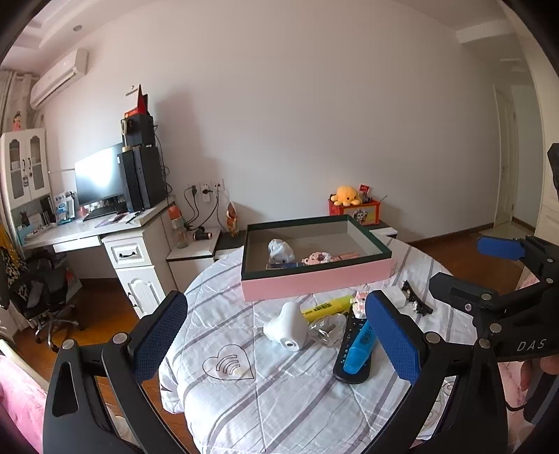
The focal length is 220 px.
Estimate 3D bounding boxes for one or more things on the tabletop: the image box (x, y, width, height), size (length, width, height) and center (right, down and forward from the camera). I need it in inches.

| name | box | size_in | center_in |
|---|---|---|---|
| white plastic device | [263, 301, 45, 50] | [2.0, 1.8, 1.8] | [0.5, 5.4, 10.0] |

